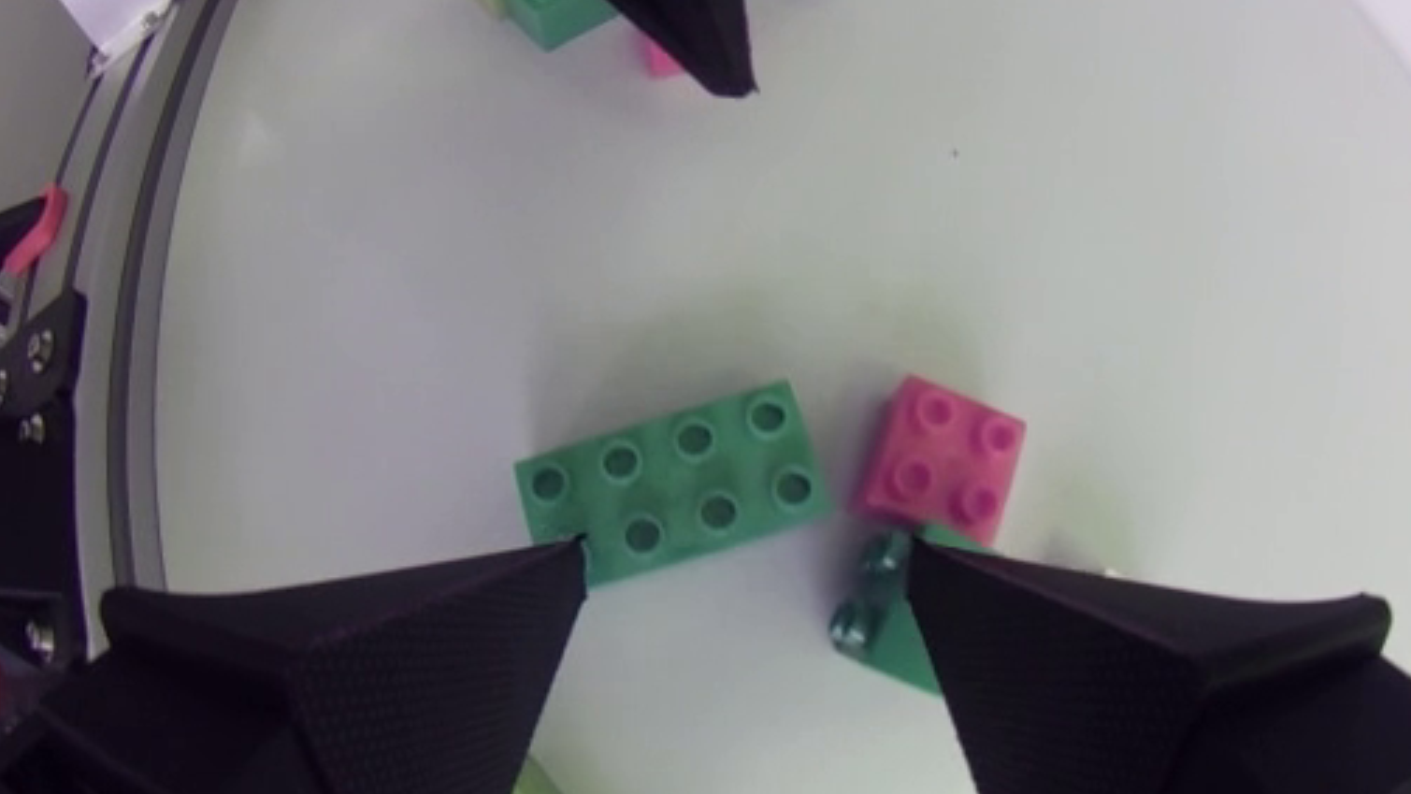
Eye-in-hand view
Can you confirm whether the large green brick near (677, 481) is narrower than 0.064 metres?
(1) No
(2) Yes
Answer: (2) Yes
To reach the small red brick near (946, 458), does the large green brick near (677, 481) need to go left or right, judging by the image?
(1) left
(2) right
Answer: (2) right
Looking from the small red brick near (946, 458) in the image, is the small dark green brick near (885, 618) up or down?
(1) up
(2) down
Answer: (2) down
